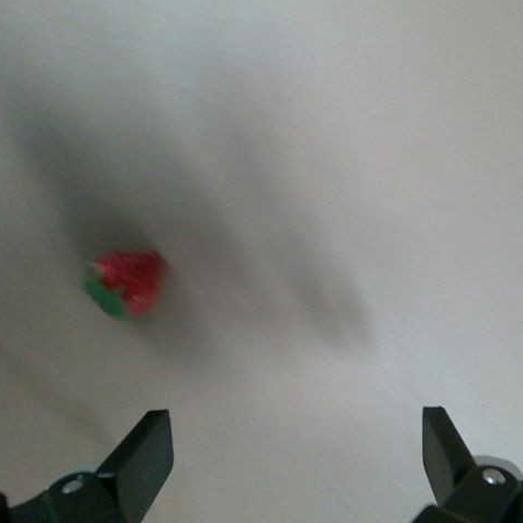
The real width of the strawberry is roughly three centimetres.
In this image, the depth of the strawberry is roughly nineteen centimetres.
